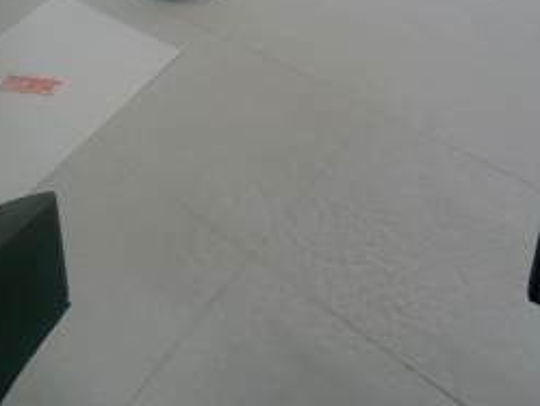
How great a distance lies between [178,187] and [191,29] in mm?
104

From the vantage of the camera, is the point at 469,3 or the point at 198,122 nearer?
the point at 198,122

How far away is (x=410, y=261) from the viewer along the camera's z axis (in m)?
0.18

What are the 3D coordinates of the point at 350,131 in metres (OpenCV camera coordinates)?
(0.036, -0.033, 0.216)

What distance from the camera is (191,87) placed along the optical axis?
0.24 meters

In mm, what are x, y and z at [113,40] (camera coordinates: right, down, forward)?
(-88, -92, 258)

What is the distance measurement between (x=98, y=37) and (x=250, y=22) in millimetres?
87

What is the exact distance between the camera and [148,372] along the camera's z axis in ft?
0.56

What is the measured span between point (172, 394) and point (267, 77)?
151 mm

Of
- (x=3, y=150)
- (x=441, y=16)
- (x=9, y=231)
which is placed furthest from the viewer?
(x=441, y=16)

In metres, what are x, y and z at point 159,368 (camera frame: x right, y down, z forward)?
(-0.040, 0.059, 0.170)

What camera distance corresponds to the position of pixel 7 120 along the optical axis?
23.3 centimetres

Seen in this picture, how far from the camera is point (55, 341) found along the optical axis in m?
0.18

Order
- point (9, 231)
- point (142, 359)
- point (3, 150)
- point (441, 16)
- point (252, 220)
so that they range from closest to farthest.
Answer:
point (9, 231)
point (142, 359)
point (252, 220)
point (3, 150)
point (441, 16)

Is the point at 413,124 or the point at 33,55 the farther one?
the point at 33,55

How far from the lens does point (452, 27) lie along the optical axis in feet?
0.80

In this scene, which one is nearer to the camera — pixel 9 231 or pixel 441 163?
pixel 9 231

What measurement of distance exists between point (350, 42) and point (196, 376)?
17.8 centimetres

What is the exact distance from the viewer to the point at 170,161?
214 mm

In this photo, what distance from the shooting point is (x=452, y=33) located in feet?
0.80

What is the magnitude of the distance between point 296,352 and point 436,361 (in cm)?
4.8

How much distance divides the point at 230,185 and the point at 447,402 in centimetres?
11.5

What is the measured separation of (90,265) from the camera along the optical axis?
7.52 inches
